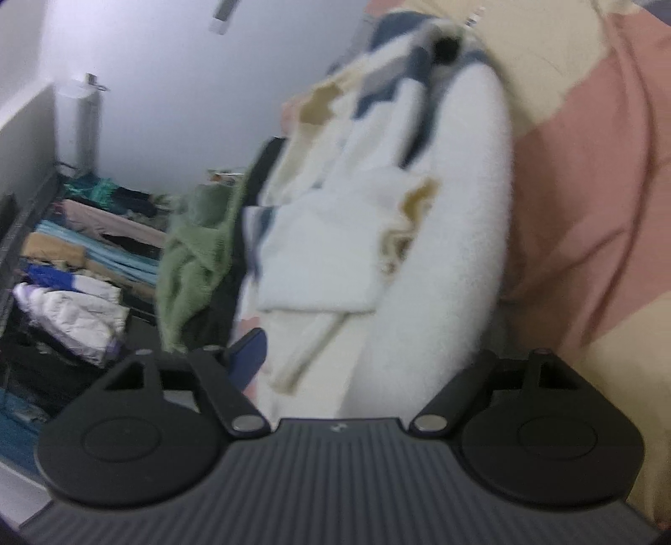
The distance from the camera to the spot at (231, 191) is 0.95 m.
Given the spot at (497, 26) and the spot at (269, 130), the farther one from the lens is the spot at (269, 130).
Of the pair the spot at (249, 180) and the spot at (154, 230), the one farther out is the spot at (154, 230).
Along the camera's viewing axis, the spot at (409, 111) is 0.25 m out.
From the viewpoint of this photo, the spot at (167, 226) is 1.93 m away.
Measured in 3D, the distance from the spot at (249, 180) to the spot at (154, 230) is 1.30 m.
